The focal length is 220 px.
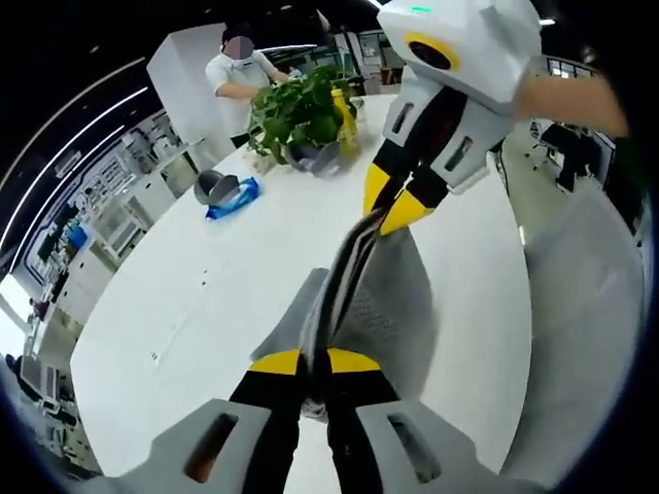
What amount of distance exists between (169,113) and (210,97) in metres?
1.191

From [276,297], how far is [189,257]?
0.310 meters

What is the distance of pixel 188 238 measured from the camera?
1.825 ft

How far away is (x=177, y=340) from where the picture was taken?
0.327 metres

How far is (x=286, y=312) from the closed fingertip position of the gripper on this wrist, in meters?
0.183

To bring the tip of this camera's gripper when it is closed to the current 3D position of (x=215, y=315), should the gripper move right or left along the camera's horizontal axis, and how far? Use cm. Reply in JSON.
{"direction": "left", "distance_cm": 18.8}

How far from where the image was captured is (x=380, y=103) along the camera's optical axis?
1082 millimetres

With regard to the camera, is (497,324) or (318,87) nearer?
(497,324)

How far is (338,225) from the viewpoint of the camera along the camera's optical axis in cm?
41.9

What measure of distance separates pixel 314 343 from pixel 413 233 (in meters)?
0.310

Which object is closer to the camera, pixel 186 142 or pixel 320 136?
pixel 320 136

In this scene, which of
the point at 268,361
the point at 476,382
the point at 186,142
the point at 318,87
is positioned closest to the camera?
the point at 268,361

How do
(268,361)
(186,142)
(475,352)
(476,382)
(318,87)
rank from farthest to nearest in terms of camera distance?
(186,142), (318,87), (475,352), (476,382), (268,361)

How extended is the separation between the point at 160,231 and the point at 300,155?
23.70 inches

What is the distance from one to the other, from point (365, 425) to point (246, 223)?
0.519m

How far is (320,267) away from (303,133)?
39.9 cm

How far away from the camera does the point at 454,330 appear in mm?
232

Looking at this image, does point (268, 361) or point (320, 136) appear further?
point (320, 136)

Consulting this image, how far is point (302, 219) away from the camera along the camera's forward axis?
462 mm

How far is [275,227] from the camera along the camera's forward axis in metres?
0.468

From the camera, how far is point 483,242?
30.3 cm

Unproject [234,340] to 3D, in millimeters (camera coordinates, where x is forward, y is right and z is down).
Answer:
(306, -139, 142)

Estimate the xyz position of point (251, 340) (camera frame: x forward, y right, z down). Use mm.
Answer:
(300, -107, 135)

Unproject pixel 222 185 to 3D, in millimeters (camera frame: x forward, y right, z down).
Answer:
(514, -260, -171)

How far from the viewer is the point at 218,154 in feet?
8.817

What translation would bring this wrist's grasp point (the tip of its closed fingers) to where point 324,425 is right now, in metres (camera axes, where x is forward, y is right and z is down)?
(0.073, 0.006, 0.156)

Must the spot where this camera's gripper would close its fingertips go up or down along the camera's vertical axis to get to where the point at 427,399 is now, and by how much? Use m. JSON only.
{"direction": "down", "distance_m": 0.122}
